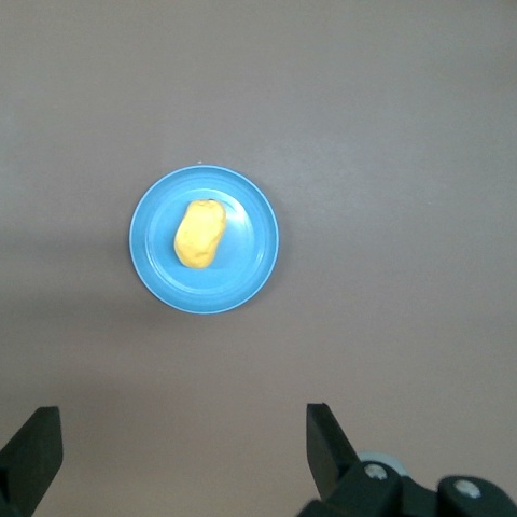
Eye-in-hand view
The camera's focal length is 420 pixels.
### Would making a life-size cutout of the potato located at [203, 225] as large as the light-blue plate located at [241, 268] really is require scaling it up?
Yes

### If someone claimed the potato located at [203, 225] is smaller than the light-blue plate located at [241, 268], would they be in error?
No

